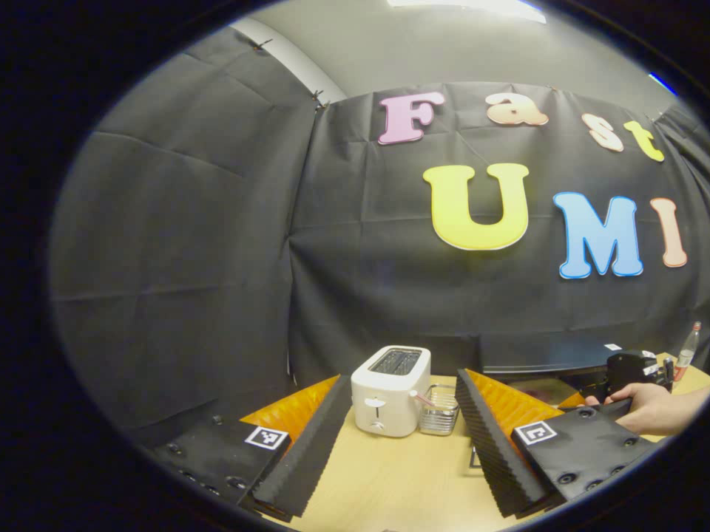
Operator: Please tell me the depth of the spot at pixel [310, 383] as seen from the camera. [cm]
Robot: 85.2 cm
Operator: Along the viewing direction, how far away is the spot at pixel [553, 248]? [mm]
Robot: 514 mm
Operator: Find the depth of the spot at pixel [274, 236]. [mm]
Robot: 783 mm
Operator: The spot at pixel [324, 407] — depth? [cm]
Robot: 10.2 cm
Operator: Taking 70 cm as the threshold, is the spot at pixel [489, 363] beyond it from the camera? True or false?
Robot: False
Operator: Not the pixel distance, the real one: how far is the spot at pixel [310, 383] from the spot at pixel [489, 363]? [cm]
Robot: 75.1 cm
